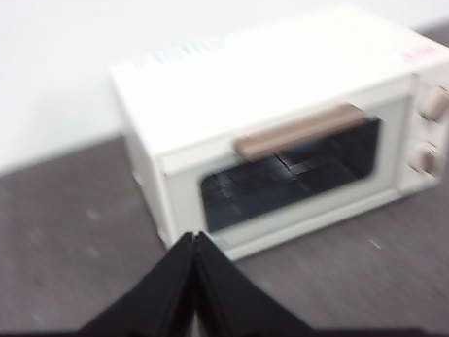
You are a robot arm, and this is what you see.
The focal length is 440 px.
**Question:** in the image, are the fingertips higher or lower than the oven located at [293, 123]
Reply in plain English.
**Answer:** The fingertips are lower in the image.

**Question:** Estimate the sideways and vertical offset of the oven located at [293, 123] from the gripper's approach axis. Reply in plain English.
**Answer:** Move the gripper 3.9 inches to the right and 2.0 inches down.

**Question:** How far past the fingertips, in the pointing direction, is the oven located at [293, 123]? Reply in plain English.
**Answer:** 12.7 inches or so.

